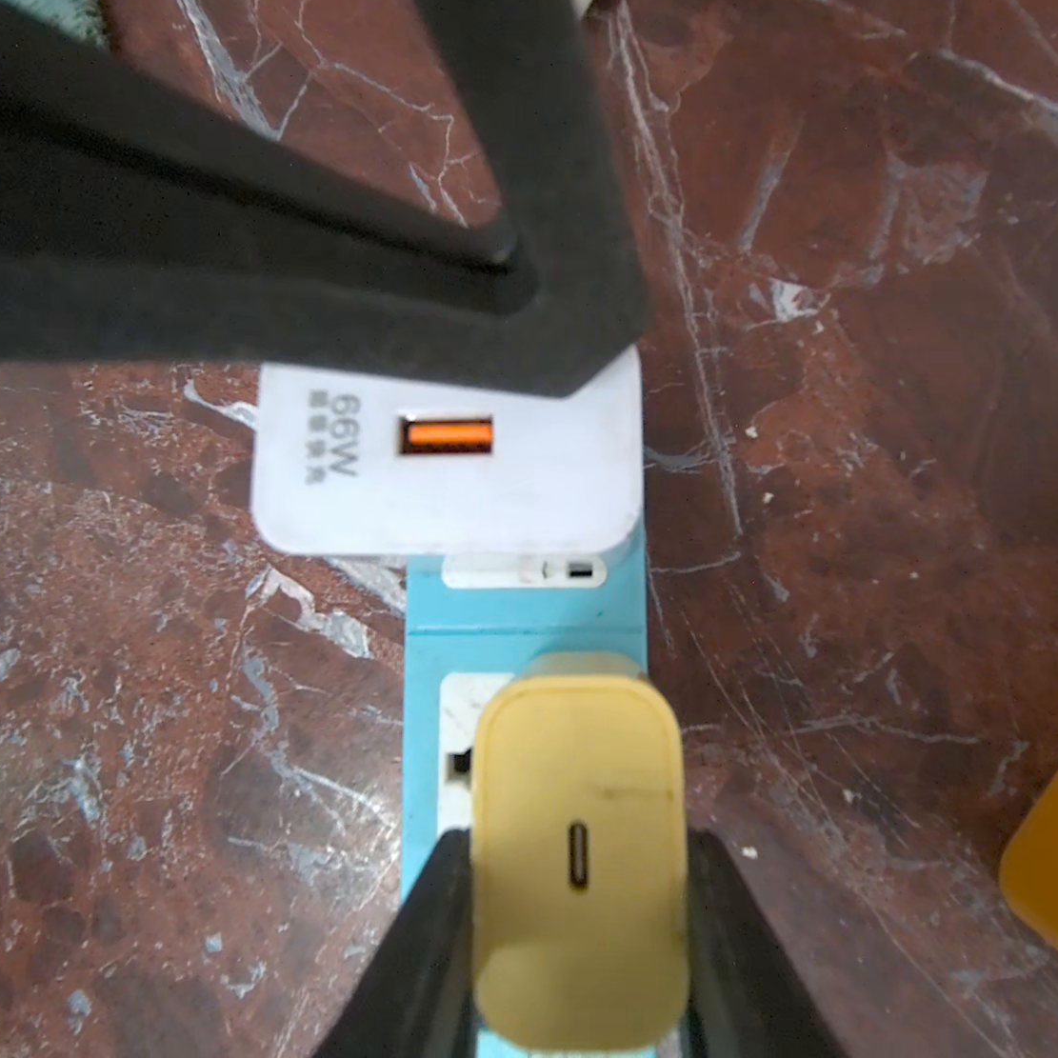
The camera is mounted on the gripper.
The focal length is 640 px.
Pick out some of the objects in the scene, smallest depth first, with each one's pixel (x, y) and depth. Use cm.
- white USB charger: [346, 463]; 8.2 cm
- blue power strip: [449, 630]; 12.4 cm

